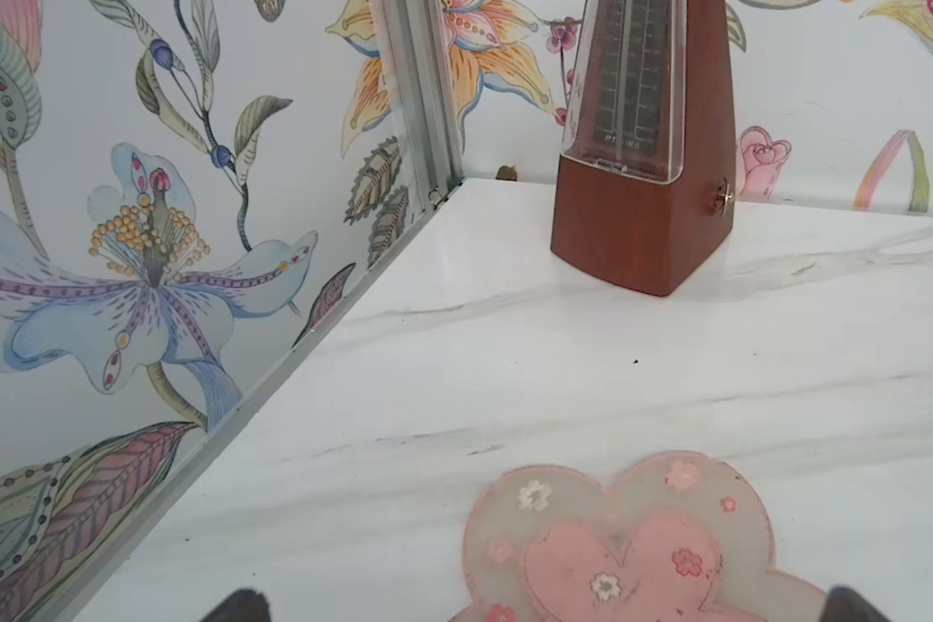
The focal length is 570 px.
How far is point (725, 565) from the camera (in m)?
0.211
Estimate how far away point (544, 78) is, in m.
0.479
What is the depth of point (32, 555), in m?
0.263
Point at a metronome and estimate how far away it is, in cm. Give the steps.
Pixel: (649, 139)
Opposite edges: (576, 69), (731, 84)
Span in the image = √((731 − 576)² + (84 − 69)²) = 156 px
True span ≈ 9.1 cm
Distance from the camera = focal length × true span ÷ span in the image = 570 × 9.1 ÷ 156 = 33.2 cm
